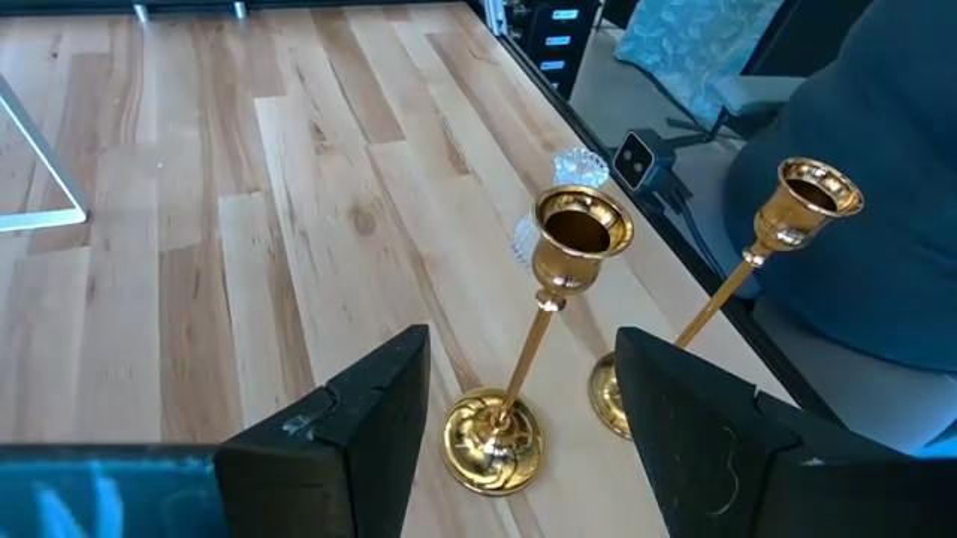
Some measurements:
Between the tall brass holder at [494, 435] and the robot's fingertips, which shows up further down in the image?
the tall brass holder at [494, 435]
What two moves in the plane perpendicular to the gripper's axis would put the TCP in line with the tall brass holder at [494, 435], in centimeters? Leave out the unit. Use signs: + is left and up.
0.3, -13.9
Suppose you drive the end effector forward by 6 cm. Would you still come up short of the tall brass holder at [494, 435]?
yes
